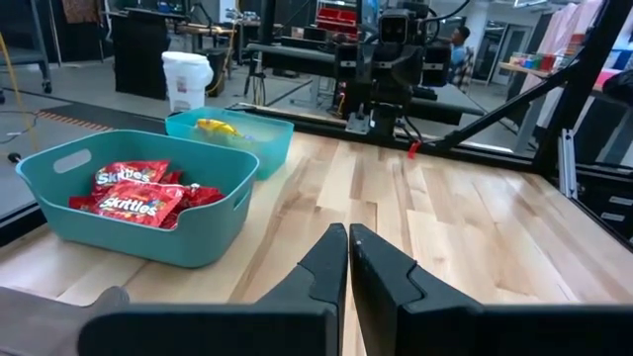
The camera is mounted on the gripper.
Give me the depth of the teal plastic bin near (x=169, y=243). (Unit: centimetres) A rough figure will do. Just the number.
28
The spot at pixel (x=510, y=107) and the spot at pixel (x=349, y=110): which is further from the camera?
spot at pixel (x=349, y=110)
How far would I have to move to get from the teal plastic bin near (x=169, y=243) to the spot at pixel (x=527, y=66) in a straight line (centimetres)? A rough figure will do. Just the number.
334
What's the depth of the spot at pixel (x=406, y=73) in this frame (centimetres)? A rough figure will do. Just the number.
49
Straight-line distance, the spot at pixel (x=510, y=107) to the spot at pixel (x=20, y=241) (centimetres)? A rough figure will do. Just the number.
81
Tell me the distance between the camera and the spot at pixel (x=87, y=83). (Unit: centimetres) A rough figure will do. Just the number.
411
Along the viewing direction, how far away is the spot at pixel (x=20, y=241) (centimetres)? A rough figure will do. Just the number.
31
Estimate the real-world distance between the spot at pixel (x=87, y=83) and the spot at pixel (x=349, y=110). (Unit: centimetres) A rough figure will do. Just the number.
451
